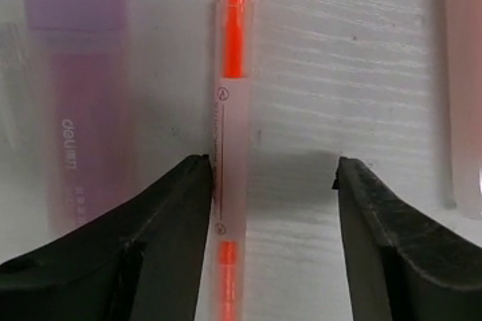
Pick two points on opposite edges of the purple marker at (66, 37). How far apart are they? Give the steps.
True span ≈ 2.4 cm
Edges: (30, 41), (125, 32)
Span in the image = √((125 − 30)² + (41 − 32)²) = 95 px
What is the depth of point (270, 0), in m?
0.14
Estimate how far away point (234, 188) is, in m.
0.15
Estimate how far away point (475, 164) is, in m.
0.15
